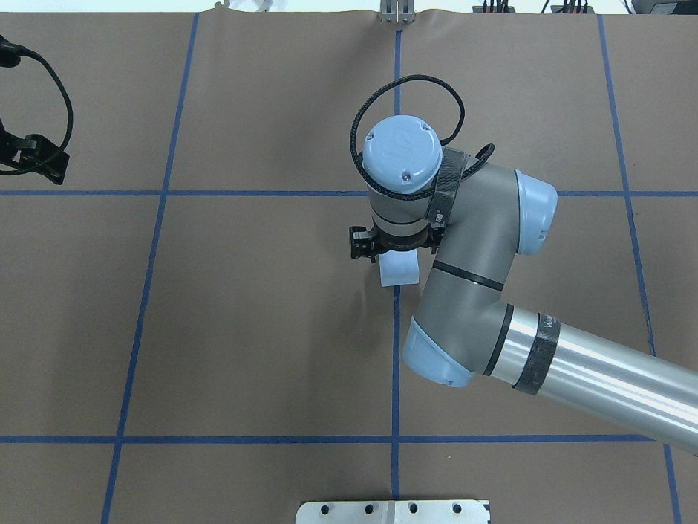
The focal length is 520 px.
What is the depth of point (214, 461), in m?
0.743
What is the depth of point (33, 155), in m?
0.579
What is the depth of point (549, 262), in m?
0.857
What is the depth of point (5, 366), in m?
0.789
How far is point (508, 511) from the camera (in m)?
0.726
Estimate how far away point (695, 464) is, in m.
0.752
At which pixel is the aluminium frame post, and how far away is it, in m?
(396, 5), 0.992 m
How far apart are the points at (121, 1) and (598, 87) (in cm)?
107.1
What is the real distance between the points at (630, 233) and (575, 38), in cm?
42.1
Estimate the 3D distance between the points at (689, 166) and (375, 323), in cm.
62.4
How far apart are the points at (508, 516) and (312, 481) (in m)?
0.279
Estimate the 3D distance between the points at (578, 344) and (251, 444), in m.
0.508
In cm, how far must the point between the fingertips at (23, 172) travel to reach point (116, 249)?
20.9
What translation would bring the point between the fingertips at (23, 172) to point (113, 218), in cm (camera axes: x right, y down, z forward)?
-0.1, 4.6, 20.7
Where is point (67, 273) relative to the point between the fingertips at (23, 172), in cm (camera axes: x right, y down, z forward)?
-5.5, 13.7, 16.9
